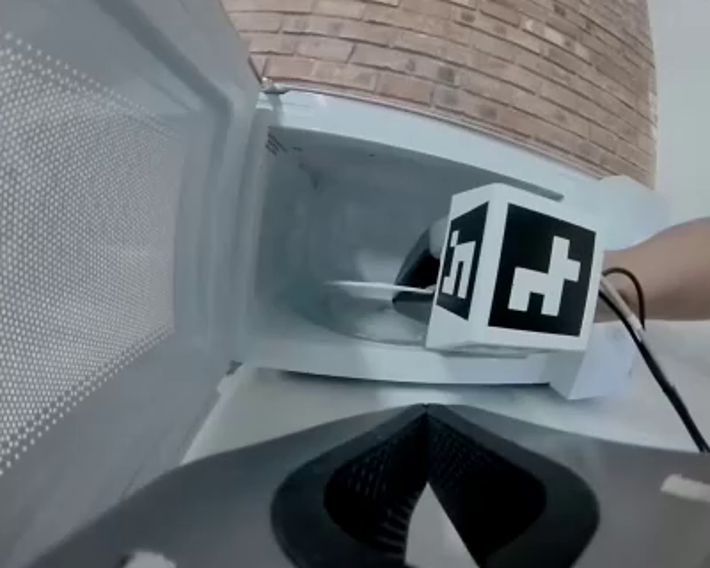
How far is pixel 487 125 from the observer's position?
18.43 inches

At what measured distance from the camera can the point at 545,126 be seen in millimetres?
453

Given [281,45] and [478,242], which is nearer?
[478,242]

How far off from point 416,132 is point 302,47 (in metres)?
0.485

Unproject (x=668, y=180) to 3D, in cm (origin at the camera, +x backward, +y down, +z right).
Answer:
(-38.6, -29.8, 83.4)

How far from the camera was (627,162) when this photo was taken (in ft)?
1.440

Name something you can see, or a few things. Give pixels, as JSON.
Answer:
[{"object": "plate", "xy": [382, 295]}]

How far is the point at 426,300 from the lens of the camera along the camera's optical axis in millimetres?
217

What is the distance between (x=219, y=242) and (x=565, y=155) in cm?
69.3

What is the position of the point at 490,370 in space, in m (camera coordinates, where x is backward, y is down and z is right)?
(-0.234, 0.087, 0.130)

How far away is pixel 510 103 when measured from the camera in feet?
1.482

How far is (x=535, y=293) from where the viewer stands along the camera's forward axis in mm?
91

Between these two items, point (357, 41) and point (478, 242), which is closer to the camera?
point (478, 242)

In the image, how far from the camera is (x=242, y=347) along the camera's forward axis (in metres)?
0.241

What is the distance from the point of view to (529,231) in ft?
0.293

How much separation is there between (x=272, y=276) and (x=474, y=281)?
28.1cm

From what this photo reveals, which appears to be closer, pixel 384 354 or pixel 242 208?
pixel 242 208

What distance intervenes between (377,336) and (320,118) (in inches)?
7.64
